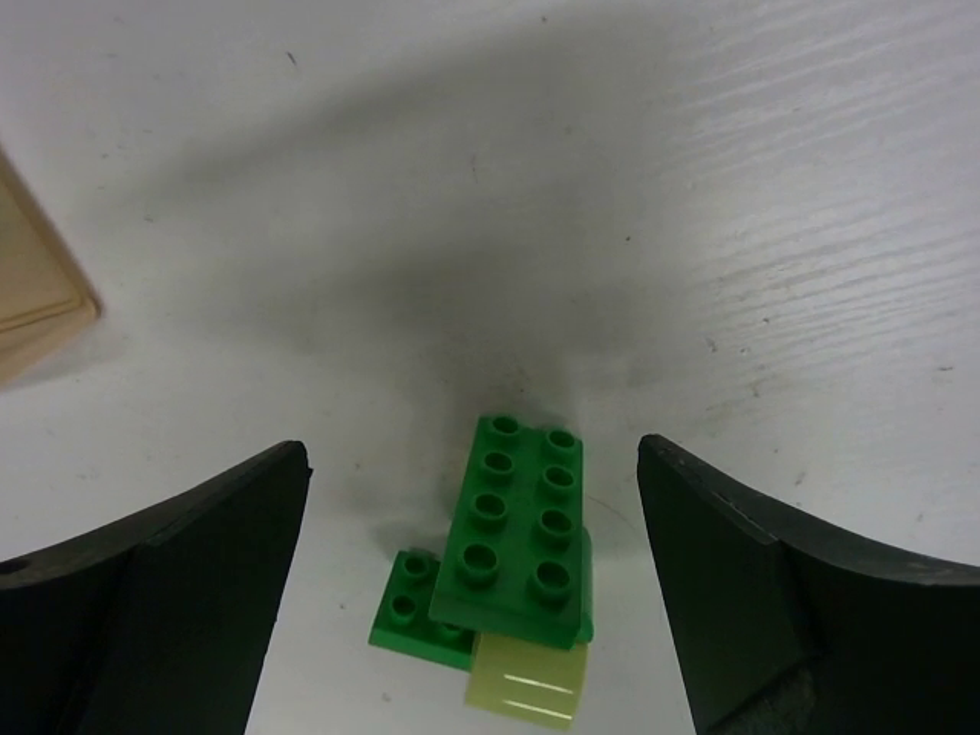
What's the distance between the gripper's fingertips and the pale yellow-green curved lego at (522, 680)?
7.4 centimeters.

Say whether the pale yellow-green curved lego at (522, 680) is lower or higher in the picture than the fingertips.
Lower.

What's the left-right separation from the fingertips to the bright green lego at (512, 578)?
0.9 centimeters to the right.

